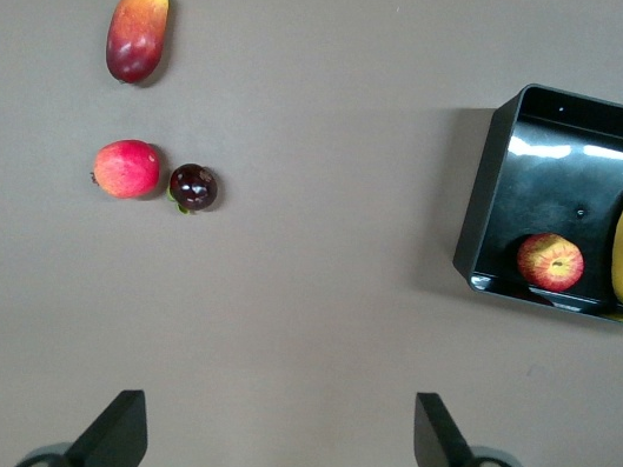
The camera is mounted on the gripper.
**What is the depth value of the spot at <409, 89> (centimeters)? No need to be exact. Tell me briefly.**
I'd estimate 60 cm.

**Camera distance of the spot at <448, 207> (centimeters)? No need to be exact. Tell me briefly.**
Approximately 62 cm.

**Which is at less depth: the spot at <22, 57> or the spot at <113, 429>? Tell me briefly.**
The closer one is the spot at <113, 429>.

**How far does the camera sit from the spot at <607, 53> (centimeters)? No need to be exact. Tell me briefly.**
Close to 59 cm.

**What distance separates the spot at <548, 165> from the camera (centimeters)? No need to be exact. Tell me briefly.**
Close to 61 cm.

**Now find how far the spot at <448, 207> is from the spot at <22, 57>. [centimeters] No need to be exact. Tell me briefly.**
It comes to 61 cm.

